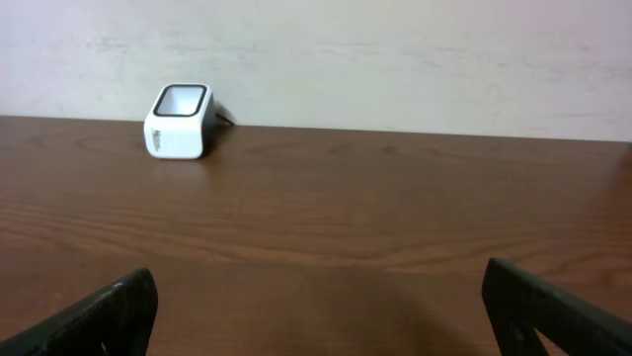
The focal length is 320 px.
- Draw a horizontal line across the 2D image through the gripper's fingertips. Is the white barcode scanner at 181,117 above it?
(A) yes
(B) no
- (A) yes
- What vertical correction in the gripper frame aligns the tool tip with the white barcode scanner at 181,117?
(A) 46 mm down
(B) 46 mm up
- (A) 46 mm down
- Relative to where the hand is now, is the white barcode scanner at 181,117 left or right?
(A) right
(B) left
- (B) left
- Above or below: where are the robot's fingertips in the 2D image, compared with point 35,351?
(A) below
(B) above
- (B) above
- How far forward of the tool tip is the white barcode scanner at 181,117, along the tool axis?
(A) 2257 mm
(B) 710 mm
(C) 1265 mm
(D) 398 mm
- (D) 398 mm
